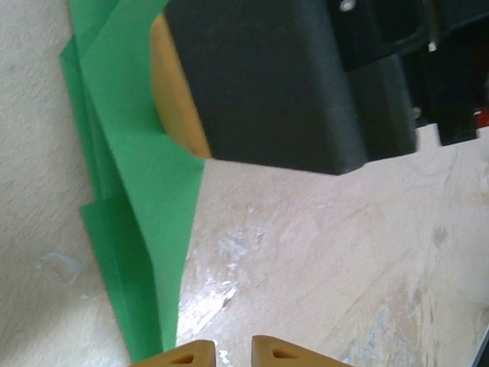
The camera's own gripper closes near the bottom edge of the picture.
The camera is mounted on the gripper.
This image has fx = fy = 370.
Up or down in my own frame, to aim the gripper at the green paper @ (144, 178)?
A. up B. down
A
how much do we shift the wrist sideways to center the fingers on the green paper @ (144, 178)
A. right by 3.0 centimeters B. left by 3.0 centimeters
B
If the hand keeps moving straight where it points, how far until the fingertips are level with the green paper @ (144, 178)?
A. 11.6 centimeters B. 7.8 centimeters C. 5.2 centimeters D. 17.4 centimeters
C
